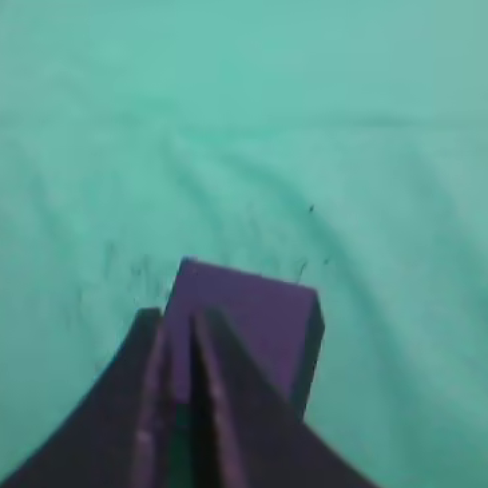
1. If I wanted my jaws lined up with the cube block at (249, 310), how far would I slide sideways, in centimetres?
3.0 centimetres to the right.
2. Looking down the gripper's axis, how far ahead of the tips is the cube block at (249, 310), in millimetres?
About 102 millimetres.
